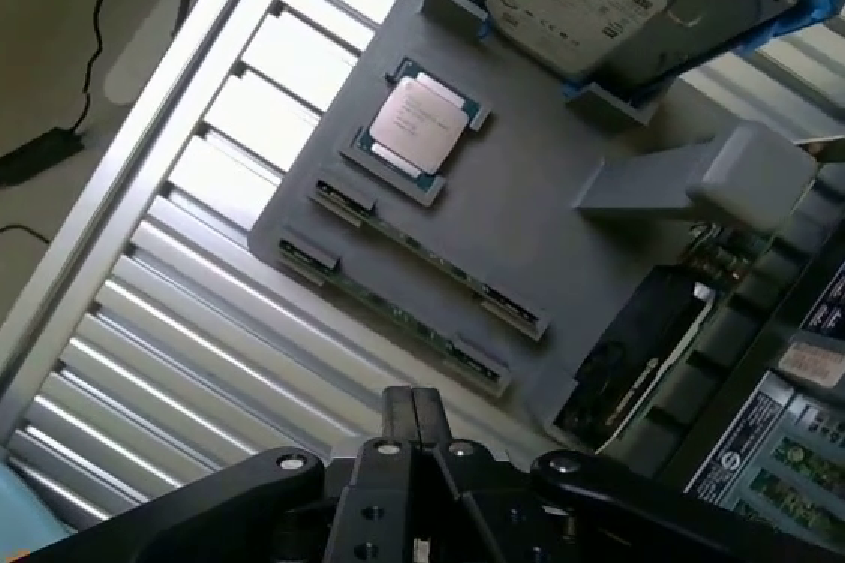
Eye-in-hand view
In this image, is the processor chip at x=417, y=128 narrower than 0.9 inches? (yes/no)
no
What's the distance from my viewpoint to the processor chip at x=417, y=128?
About 309 millimetres from the camera.
